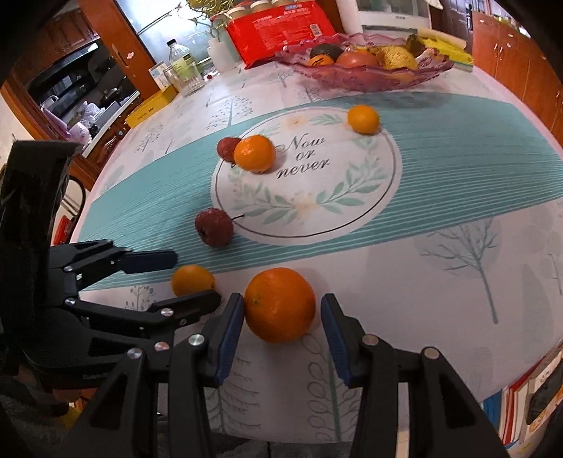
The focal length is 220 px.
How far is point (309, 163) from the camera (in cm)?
20.2
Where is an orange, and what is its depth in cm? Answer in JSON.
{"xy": [280, 301], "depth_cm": 10.8}
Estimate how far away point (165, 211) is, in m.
0.23
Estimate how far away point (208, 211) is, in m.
0.17
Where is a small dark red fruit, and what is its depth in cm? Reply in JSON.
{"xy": [214, 224], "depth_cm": 16.2}
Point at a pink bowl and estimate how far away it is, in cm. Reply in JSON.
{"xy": [366, 78], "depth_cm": 17.4}
